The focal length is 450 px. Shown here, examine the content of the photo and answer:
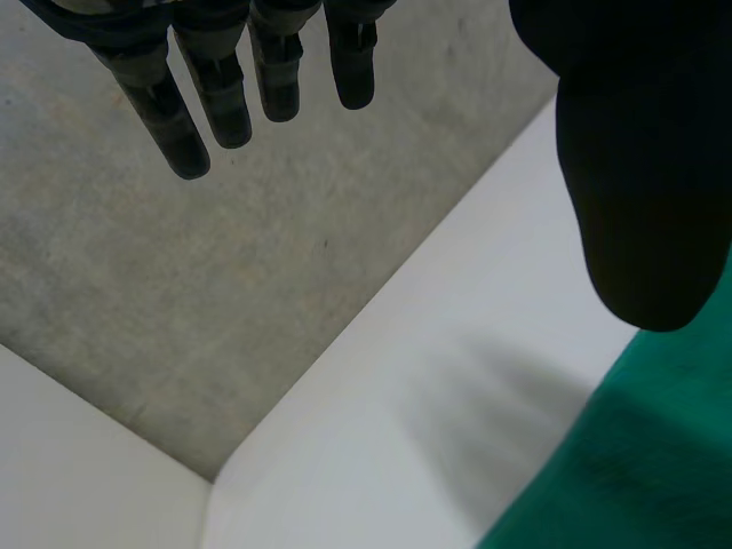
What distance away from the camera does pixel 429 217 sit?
0.641m

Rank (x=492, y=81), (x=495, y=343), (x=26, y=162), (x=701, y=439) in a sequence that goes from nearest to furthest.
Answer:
(x=701, y=439)
(x=495, y=343)
(x=26, y=162)
(x=492, y=81)

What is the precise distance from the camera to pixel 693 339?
0.213m

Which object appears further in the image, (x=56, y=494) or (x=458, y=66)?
(x=458, y=66)

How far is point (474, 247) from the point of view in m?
0.483

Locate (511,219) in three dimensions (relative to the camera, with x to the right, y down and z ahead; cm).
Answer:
(14.8, -6.1, 45.8)

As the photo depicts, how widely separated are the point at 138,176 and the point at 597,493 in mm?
570

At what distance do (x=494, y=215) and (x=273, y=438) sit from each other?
376 mm

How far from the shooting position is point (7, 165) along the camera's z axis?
1.717ft

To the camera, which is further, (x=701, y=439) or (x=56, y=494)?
(x=56, y=494)

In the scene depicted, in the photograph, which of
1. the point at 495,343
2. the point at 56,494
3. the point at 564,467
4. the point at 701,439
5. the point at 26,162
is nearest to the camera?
the point at 701,439

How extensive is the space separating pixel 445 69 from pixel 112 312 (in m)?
0.547

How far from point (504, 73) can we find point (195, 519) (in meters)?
0.715

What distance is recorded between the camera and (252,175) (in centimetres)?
58.2

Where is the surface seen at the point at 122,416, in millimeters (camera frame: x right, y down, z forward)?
(-328, 186, 599)

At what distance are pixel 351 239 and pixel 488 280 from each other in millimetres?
263

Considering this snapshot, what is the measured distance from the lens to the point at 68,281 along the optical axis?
1.829ft

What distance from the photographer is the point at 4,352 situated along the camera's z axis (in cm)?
54.5

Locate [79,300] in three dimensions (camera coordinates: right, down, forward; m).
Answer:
(-0.364, 0.028, 0.564)

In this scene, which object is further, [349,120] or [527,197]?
[349,120]

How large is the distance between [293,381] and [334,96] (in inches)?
15.46

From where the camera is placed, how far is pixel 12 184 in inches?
20.76

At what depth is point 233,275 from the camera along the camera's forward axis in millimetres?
598
